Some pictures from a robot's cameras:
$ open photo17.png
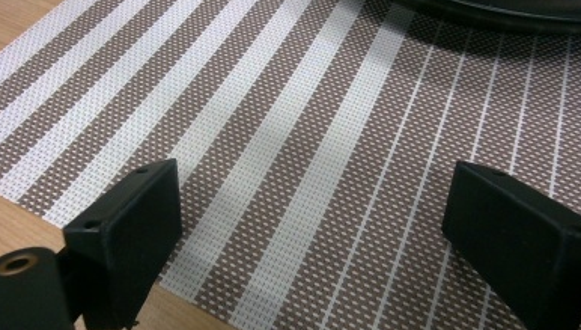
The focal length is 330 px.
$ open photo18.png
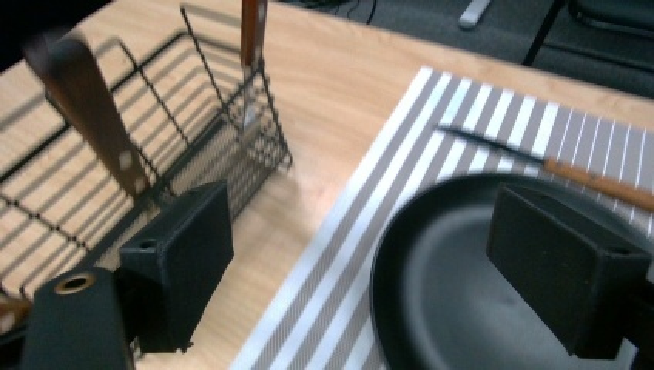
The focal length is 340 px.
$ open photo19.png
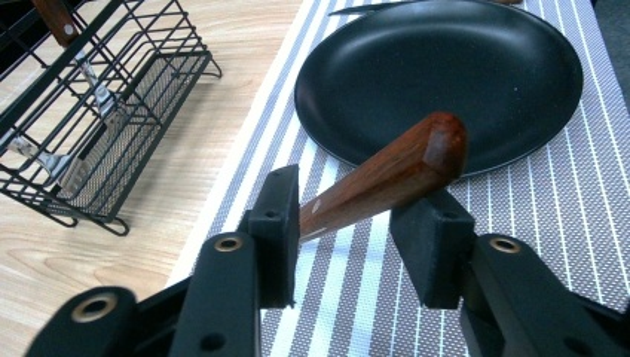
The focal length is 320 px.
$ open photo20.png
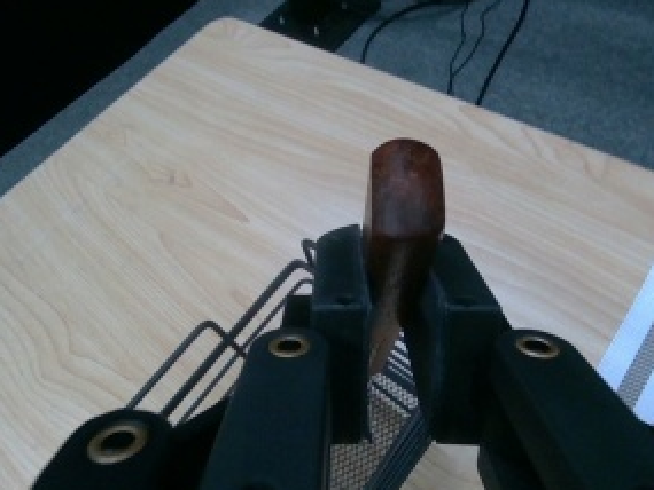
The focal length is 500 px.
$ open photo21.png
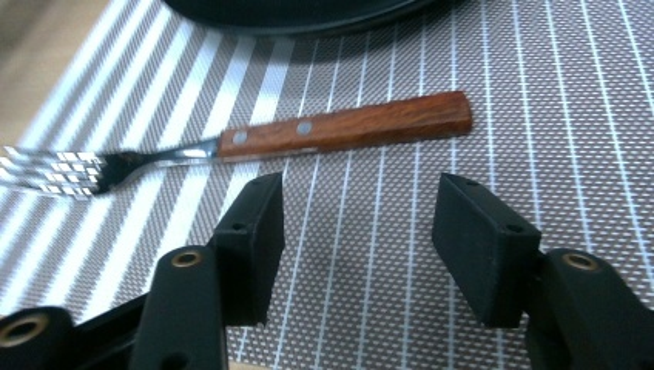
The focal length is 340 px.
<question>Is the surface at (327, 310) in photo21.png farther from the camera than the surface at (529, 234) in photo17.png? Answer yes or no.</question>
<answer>Yes</answer>
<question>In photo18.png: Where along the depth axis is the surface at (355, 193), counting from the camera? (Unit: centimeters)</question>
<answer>About 31 cm</answer>
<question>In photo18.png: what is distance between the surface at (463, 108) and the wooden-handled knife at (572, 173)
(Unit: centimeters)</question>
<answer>About 12 cm</answer>
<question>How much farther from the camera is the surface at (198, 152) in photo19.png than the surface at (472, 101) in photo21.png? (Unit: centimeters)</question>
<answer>18 cm</answer>
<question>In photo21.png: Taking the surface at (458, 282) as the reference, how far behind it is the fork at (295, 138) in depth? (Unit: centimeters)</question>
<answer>About 5 cm</answer>
